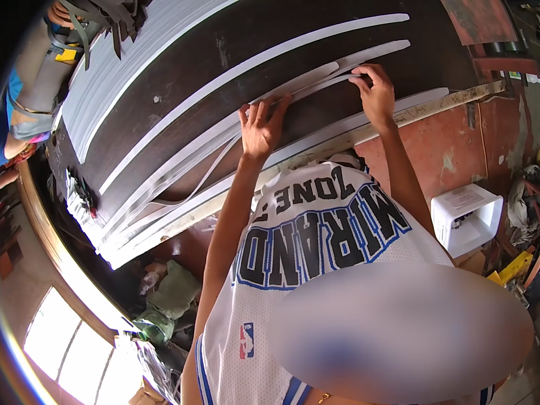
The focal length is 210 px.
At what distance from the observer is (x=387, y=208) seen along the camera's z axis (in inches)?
9.09

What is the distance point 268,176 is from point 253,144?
0.112 metres

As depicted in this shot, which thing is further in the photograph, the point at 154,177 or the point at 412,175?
the point at 154,177

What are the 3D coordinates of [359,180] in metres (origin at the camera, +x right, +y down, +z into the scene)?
(0.133, -0.034, 0.289)

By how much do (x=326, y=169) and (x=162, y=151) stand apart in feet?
1.430

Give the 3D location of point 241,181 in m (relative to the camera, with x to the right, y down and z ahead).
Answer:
(-0.057, -0.041, 0.411)

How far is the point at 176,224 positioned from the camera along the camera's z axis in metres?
0.607

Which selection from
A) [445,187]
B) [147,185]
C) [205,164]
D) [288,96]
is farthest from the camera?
[445,187]

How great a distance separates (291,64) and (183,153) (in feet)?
1.087

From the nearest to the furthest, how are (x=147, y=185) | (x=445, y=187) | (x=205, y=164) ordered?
(x=205, y=164), (x=147, y=185), (x=445, y=187)

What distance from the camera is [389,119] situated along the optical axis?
32.7 cm

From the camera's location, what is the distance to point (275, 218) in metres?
0.323

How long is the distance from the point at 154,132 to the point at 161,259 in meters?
1.849

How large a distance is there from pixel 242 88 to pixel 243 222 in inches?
11.25

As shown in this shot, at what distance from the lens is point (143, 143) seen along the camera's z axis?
0.489m

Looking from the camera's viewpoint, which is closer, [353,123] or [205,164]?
[353,123]

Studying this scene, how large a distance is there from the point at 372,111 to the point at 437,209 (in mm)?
1330

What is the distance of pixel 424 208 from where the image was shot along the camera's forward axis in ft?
1.012

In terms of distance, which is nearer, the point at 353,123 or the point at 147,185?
the point at 353,123

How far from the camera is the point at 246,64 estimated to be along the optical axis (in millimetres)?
380

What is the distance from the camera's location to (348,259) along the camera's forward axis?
0.212 m

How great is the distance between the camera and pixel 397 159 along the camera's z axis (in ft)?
1.064

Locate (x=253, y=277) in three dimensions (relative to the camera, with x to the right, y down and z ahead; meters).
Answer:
(-0.022, 0.092, 0.244)
